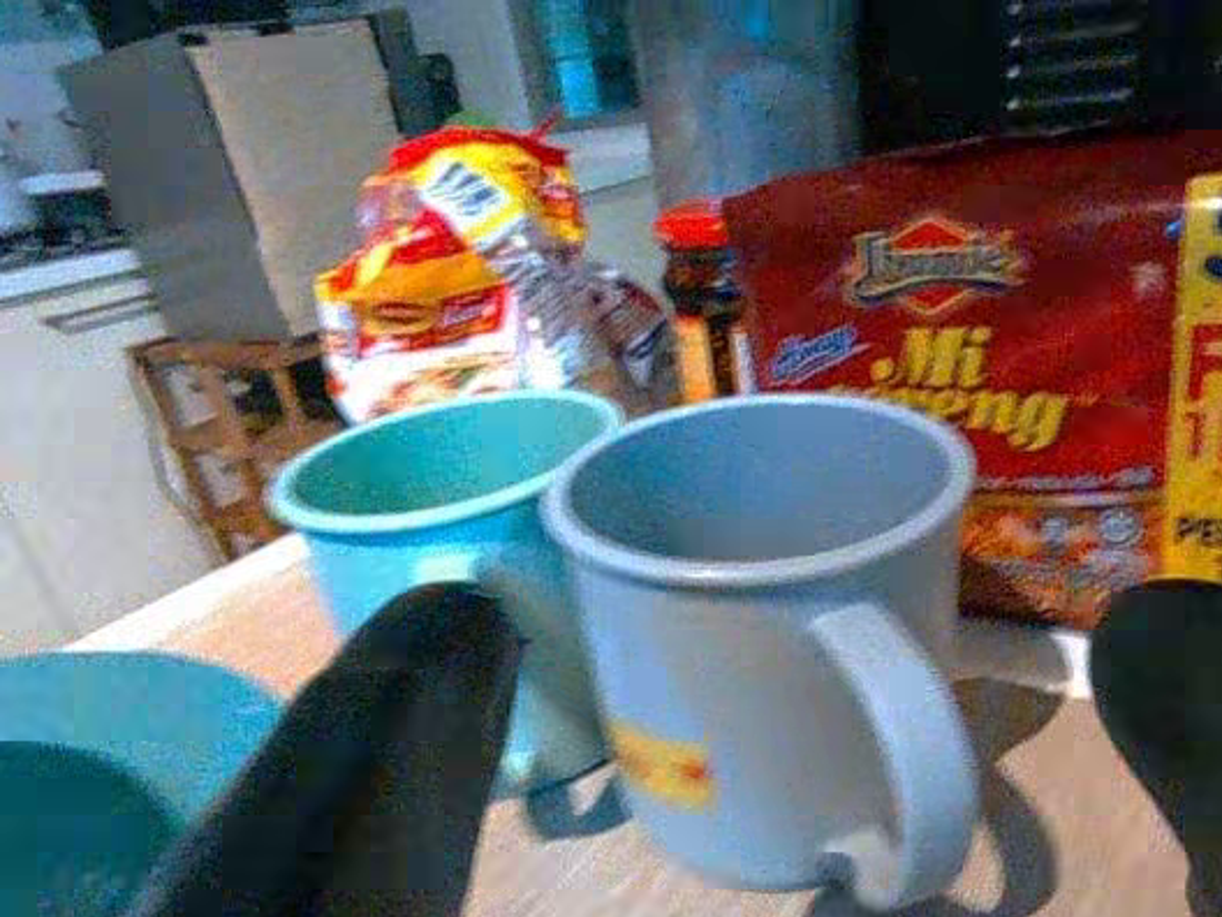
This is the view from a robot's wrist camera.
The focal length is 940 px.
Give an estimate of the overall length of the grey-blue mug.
4.2 in.
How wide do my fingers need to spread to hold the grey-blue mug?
2.7 in.
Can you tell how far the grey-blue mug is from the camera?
6.0 in.
